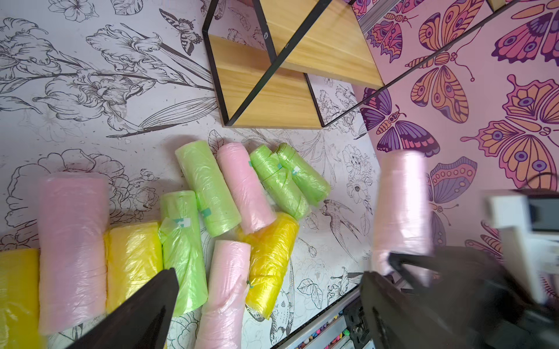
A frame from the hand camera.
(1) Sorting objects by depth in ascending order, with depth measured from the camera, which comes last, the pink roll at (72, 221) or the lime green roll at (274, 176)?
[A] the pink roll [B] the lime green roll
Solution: B
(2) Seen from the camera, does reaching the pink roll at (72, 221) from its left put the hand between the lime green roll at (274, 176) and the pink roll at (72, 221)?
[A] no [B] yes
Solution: A
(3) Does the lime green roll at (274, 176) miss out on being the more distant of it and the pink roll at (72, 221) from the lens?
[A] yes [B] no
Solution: B
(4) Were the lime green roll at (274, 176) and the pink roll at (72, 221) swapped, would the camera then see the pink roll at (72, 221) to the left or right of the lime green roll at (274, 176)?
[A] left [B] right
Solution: B
